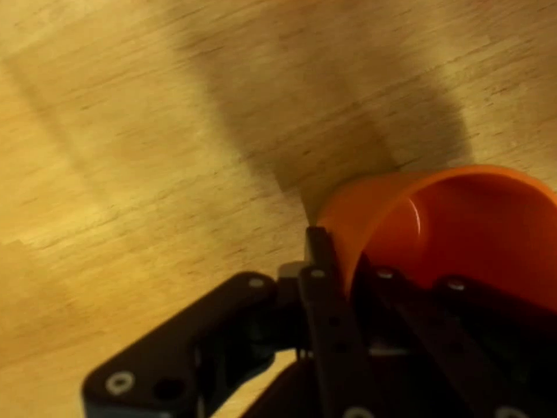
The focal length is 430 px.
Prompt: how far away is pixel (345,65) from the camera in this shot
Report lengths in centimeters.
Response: 18.4 centimeters

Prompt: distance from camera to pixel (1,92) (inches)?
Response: 7.3 inches

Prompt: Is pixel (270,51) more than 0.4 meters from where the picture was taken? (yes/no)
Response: no

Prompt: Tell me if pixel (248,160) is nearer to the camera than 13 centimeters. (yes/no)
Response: no

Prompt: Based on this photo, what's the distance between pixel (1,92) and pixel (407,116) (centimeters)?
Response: 18.3 centimeters

